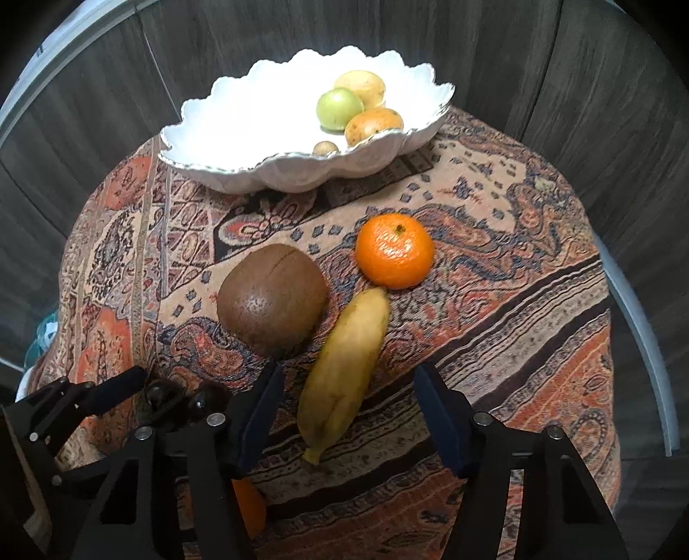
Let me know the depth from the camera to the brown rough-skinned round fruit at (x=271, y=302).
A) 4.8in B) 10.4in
A
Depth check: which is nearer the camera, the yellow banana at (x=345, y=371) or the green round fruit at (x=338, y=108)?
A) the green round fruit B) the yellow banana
B
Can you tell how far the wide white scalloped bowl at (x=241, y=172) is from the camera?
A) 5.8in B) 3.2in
A
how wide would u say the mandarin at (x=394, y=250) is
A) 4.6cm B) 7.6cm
A
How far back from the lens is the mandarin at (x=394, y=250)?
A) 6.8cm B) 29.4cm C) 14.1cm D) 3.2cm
C
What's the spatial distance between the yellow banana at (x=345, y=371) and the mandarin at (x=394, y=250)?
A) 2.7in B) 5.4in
A
